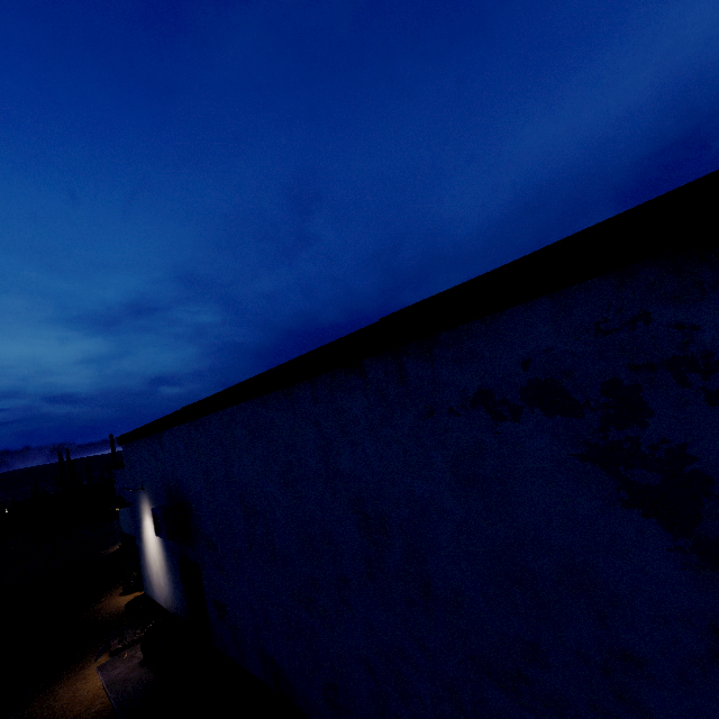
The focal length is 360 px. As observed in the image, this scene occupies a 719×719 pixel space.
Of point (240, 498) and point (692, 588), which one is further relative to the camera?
point (240, 498)

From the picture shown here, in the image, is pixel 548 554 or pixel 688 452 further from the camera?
pixel 548 554

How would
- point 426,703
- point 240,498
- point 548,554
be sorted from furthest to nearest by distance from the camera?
point 240,498 → point 426,703 → point 548,554

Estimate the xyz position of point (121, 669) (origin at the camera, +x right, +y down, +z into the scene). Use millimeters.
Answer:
(-5184, 6753, 7844)

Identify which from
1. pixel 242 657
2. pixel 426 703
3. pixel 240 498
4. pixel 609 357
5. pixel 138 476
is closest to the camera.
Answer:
pixel 609 357

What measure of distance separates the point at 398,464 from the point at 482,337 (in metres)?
1.35

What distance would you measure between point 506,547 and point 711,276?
6.58 ft

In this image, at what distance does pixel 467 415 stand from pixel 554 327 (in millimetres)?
851

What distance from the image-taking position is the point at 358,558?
3.61m

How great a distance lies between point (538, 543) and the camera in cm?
237

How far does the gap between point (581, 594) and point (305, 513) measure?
284 centimetres

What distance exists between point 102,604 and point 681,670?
601 inches

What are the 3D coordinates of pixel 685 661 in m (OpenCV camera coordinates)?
(1.71, 1.58, 1.89)

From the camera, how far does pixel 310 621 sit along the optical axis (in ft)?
14.1

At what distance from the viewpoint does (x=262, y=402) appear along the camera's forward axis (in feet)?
15.3

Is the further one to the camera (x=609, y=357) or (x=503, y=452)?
(x=503, y=452)

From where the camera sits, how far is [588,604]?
86.2 inches

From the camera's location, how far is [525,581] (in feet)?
8.04

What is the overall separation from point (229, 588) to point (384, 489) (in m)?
4.29

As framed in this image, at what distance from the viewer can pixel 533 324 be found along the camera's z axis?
2.29m

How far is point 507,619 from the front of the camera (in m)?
2.56

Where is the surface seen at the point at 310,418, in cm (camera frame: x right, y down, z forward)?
(-54, 65, 398)

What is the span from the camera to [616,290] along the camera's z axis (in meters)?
1.97
